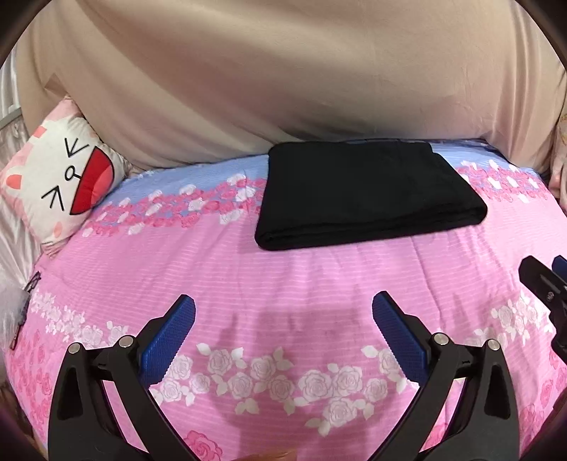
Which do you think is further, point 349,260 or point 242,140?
point 242,140

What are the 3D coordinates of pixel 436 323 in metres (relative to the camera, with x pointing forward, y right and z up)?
(0.152, 0.142, -0.085)

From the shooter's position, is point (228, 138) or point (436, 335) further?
point (228, 138)

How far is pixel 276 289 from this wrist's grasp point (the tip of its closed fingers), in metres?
0.088

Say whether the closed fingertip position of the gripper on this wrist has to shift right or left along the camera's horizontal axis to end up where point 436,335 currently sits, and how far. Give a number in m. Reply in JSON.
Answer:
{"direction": "right", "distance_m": 0.061}

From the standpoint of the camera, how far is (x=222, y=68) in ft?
0.858

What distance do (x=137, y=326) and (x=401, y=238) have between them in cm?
32.8

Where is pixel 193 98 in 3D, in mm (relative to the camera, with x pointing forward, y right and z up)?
(329, -165, 246)

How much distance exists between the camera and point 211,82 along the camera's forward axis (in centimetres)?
29.1

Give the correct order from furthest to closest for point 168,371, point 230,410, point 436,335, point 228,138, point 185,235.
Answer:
point 228,138 → point 185,235 → point 168,371 → point 230,410 → point 436,335

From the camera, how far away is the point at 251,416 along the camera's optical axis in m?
0.124

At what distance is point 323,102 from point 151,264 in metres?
0.360

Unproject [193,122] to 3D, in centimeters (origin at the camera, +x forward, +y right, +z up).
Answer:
(37.8, -18.0, 21.9)

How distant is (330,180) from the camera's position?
28.3cm

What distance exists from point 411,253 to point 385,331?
158 mm

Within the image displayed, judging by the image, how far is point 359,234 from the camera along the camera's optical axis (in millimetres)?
229

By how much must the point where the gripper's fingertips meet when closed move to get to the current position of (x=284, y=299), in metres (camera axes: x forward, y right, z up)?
(0.074, 0.002, -0.031)

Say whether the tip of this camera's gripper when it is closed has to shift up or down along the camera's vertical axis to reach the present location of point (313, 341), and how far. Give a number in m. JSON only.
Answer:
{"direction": "down", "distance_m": 0.059}

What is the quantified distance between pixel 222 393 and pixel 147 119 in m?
0.498

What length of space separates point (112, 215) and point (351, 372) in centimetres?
54.4

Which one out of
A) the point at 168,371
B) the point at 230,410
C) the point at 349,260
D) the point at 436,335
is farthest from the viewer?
the point at 349,260

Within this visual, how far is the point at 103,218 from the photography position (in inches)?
15.76

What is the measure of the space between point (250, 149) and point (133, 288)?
34.7 cm

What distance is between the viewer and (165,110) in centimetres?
34.8

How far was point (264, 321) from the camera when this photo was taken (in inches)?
7.45

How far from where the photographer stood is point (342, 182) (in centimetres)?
27.9

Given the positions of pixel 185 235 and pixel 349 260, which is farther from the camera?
pixel 185 235
